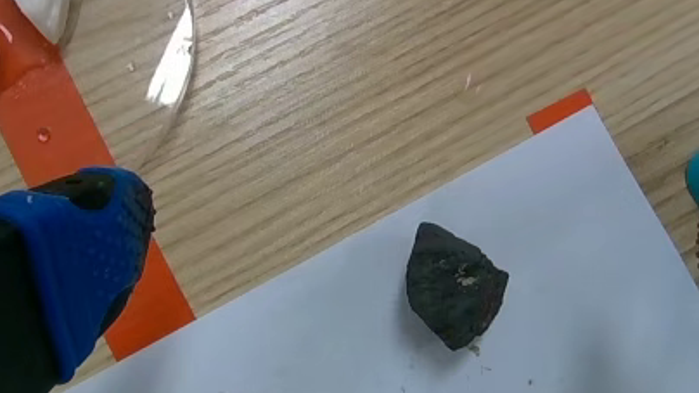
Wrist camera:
**Question:** What's the distance to the small dark mineral located at x=455, y=286 from the camera position?
**Answer:** The small dark mineral located at x=455, y=286 sits about 15.3 centimeters away.

**Question:** What gripper opening do I need for the small dark mineral located at x=455, y=286?
**Answer:** Something like 2.4 centimeters.

